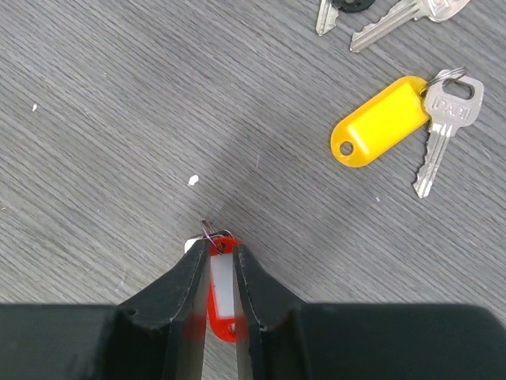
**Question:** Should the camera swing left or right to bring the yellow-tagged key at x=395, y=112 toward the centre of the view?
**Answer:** right

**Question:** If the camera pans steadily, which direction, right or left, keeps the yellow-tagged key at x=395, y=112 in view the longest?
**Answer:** right

